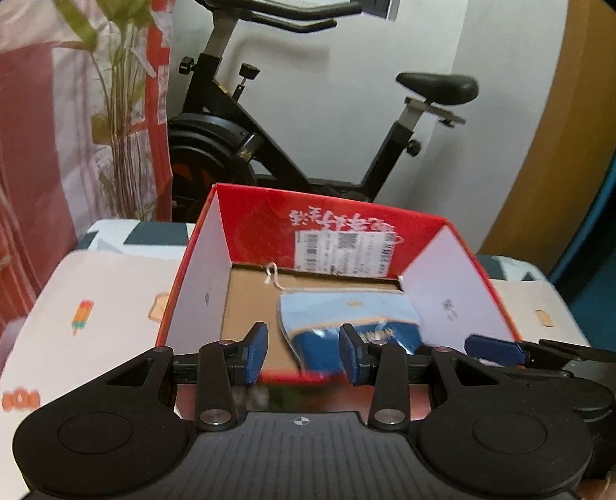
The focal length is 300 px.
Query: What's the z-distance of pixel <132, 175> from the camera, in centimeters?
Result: 51.1 centimeters.
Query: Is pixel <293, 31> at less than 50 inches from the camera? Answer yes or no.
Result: Yes.
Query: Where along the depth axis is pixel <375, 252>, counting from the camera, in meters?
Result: 0.382 meters.
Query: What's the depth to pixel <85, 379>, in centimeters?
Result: 22.1 centimeters.
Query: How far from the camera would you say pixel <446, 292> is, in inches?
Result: 12.9 inches.
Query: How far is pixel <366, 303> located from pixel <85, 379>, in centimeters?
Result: 32.6 centimeters.
